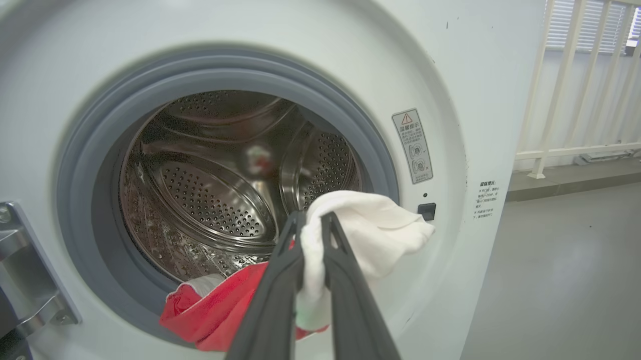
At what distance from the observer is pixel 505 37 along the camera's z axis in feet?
0.71

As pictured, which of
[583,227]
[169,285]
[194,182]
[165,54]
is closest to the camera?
[165,54]

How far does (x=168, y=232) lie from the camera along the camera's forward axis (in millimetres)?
554

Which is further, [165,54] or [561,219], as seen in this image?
[561,219]

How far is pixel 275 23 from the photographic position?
190mm

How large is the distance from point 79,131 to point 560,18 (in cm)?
196.9

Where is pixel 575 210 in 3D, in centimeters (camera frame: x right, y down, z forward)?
(131.5, 9.3, 120.3)

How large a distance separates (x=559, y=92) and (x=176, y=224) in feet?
6.46

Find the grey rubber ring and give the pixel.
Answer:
[94,150]

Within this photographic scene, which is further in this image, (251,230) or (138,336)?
(251,230)

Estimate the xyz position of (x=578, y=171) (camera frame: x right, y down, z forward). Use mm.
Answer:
(1700, -144, 1529)

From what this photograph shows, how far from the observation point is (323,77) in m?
0.22

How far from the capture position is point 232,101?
0.53 m

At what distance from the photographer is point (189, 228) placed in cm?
62.0

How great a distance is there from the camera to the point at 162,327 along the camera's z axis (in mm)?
272

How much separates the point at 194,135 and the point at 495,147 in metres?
0.56

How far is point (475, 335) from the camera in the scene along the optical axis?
0.64m

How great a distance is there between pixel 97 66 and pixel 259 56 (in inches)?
4.78

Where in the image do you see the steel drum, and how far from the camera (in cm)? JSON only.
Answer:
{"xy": [210, 200], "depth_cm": 61.5}
